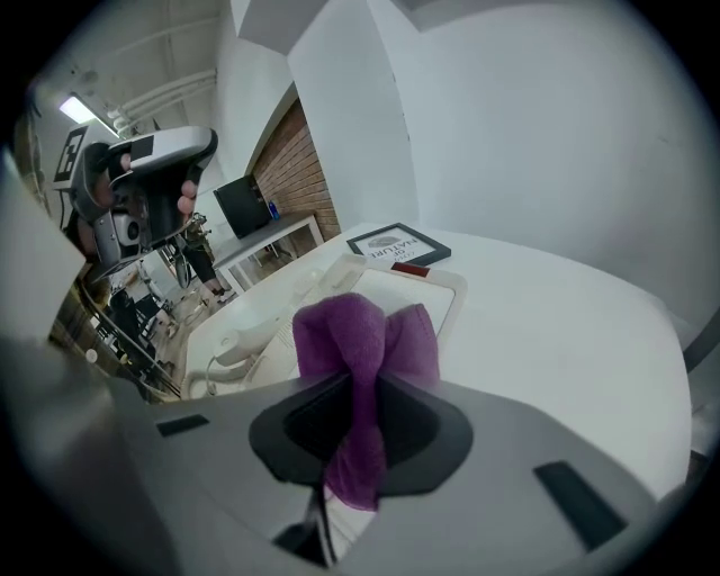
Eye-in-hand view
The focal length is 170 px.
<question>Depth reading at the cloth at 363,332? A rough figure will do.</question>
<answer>roughly 10 cm</answer>
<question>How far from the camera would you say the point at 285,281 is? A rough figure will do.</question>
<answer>roughly 37 cm</answer>
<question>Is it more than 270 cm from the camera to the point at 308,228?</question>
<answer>no</answer>
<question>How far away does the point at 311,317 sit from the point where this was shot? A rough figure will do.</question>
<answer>roughly 11 cm</answer>
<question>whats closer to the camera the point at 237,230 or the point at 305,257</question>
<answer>the point at 305,257</answer>
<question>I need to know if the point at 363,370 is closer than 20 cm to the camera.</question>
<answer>yes</answer>
